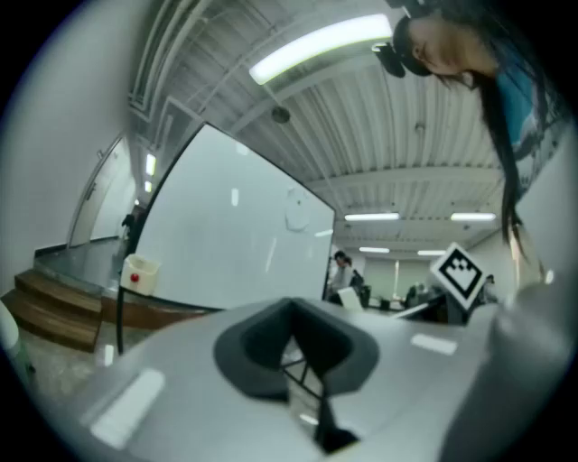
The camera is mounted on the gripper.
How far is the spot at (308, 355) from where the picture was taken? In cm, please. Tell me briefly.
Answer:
Close to 7.9 cm.
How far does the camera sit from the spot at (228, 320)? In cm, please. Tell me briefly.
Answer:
6.2 cm or so.
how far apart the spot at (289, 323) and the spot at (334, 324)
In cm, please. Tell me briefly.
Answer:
roughly 4.7 cm
